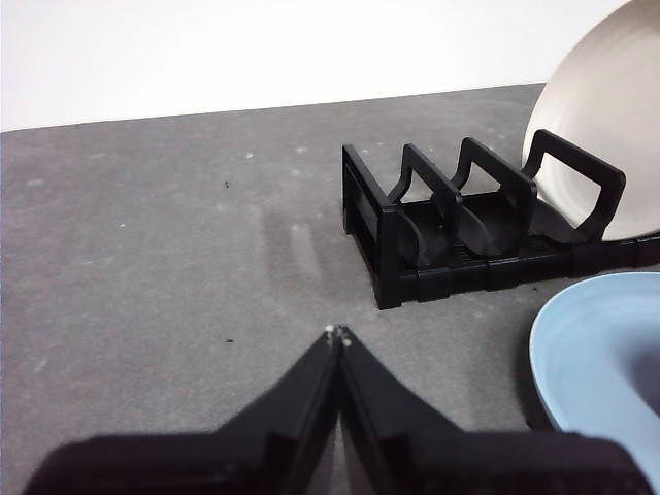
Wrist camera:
<question>Depth-wise, point (527, 253) or point (125, 163): which comes first?</question>
<answer>point (527, 253)</answer>
<question>How much distance separates the camera from point (120, 114)? Round it.</question>
<answer>72 centimetres</answer>
<question>Depth ordering question: point (141, 147) in front of point (467, 90) relative to the camera? (yes/no)</question>
<answer>yes</answer>
<question>How far is point (578, 327) from where the picture was taken? Round it.</question>
<answer>29 centimetres</answer>
<question>Depth to point (340, 473), please. Round it.</question>
<answer>23 centimetres</answer>
<question>Could you tell me how far apart point (125, 163) and point (120, 114) really are? Round it.</question>
<answer>20 centimetres</answer>
